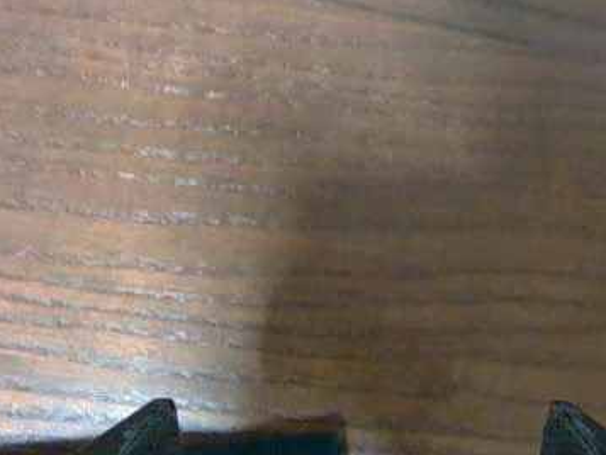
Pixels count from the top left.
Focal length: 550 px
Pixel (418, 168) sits 5.4 inches from the camera.
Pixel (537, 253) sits 5.3 inches from the camera.
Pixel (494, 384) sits 5.1 inches from the camera.
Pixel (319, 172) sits 5.5 inches from the camera.
